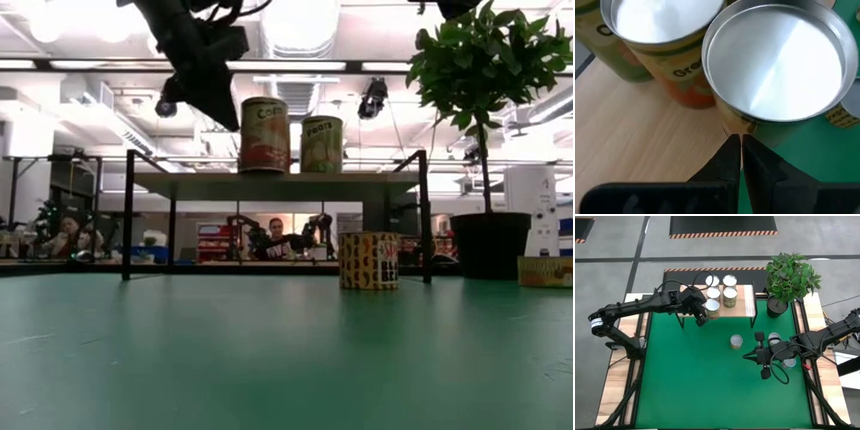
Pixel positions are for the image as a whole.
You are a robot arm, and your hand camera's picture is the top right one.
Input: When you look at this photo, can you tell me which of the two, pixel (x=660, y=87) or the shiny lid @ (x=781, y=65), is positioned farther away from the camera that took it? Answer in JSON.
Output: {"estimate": "pixel (x=660, y=87)"}
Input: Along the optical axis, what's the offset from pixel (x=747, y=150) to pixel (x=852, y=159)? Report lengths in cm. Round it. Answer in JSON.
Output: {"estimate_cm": 20}
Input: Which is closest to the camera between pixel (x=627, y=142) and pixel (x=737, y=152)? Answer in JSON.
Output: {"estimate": "pixel (x=737, y=152)"}
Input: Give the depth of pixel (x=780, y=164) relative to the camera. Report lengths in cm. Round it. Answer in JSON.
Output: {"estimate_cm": 7}
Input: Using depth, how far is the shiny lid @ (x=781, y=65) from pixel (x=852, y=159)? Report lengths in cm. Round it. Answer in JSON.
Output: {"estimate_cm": 28}
